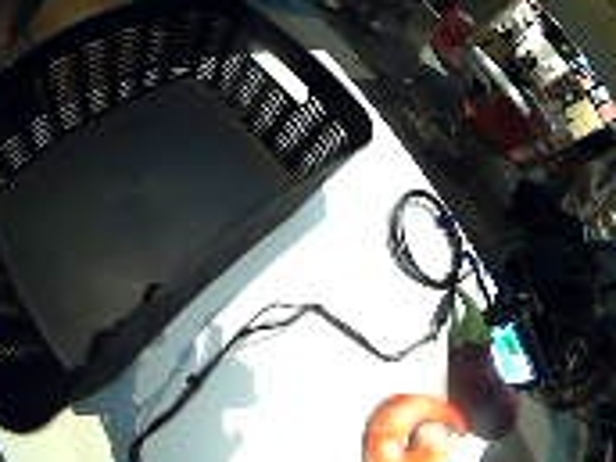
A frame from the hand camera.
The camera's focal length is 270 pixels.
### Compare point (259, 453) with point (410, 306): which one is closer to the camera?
The closer one is point (259, 453).

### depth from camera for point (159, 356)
Roughly 215 mm.

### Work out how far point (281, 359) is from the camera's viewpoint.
Roughly 247 mm.

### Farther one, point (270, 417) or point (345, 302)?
Point (345, 302) is farther.

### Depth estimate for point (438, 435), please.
Around 251 mm.

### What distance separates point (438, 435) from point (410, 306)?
Looks like 180 mm.

